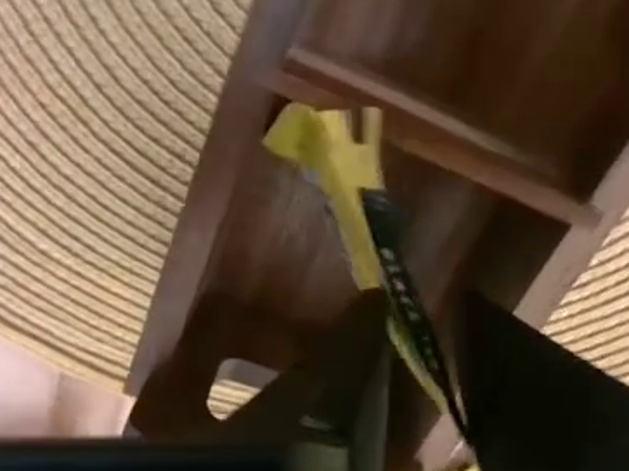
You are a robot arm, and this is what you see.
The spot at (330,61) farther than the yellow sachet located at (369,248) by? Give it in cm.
I'd say 3.8 centimeters.
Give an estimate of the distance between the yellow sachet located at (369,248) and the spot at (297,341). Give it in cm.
Around 6.4 centimeters.
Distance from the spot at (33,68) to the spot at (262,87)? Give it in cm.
Best guess: 7.7 centimeters.
